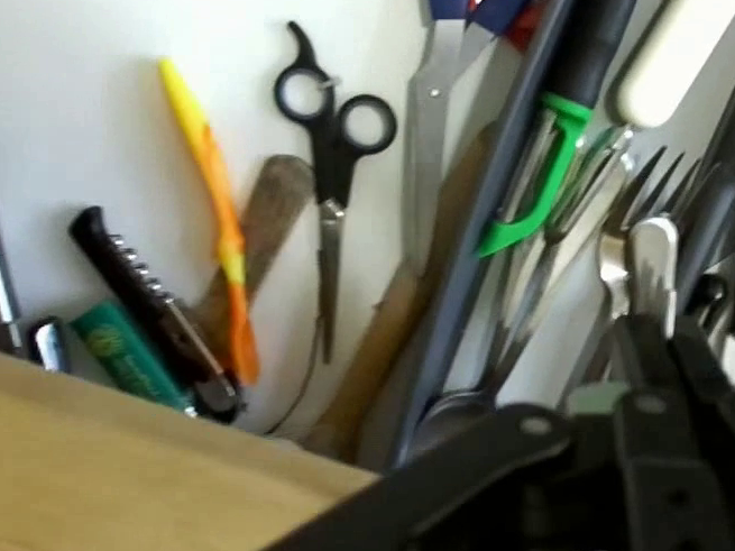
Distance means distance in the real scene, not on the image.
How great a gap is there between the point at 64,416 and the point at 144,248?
0.199 metres

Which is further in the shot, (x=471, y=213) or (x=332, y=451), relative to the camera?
(x=332, y=451)

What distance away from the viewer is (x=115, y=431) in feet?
0.849

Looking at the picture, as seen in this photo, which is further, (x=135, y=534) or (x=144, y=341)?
(x=144, y=341)

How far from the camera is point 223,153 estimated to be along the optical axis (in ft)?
1.417

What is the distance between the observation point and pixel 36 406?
0.260 metres

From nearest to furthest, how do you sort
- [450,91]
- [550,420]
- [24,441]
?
[550,420] → [24,441] → [450,91]

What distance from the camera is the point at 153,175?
43.9 cm

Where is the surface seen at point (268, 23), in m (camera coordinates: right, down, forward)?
(-0.046, -0.123, 0.414)

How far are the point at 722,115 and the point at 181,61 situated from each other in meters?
0.268

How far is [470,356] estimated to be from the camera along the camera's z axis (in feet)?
1.419

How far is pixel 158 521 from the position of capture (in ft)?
0.863

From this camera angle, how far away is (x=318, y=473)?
0.260m

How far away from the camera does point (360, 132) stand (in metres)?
0.419

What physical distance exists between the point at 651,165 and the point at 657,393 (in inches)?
11.19

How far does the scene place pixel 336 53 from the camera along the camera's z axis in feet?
1.355

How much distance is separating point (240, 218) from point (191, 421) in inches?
7.29

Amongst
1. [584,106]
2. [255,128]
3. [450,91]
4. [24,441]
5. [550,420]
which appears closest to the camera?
[550,420]

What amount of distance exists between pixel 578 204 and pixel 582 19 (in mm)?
88

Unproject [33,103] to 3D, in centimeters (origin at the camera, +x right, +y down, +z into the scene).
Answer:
(-16.1, -8.4, 43.8)

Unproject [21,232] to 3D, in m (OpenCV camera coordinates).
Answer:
(-0.173, -0.022, 0.455)

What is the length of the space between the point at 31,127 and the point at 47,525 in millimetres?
238

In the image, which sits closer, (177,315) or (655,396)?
(655,396)
